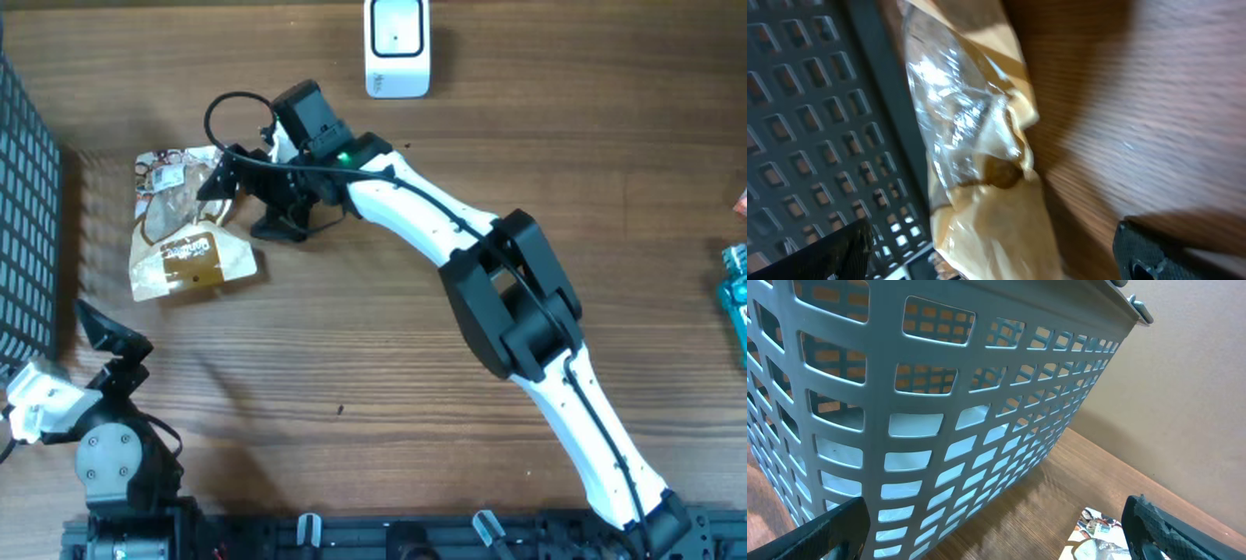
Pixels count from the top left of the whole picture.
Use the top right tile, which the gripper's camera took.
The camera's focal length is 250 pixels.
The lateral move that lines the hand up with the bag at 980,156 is 0.6 cm left.
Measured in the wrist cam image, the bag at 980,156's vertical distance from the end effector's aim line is 1.8 cm up.
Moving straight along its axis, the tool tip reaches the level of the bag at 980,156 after 2.6 cm.
